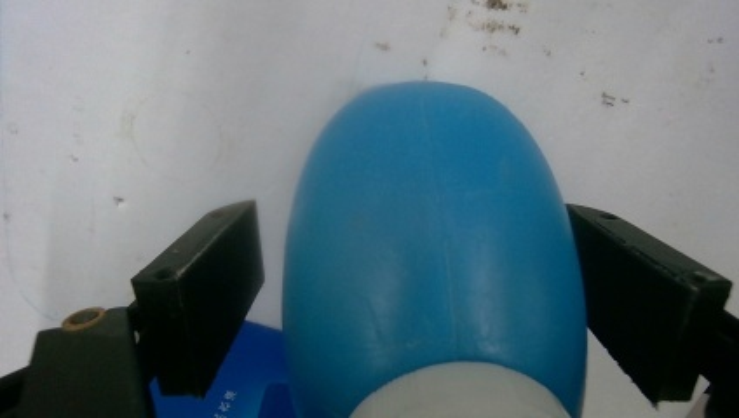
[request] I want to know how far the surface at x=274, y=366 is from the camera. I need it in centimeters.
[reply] 21.5 centimeters
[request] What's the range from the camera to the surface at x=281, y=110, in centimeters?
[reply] 20.7 centimeters
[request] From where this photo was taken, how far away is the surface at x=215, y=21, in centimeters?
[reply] 19.4 centimeters
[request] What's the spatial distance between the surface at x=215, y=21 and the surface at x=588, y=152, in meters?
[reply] 0.215 meters
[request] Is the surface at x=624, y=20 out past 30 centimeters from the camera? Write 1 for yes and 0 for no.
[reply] 0
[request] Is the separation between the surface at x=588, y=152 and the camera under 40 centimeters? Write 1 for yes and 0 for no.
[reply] 1
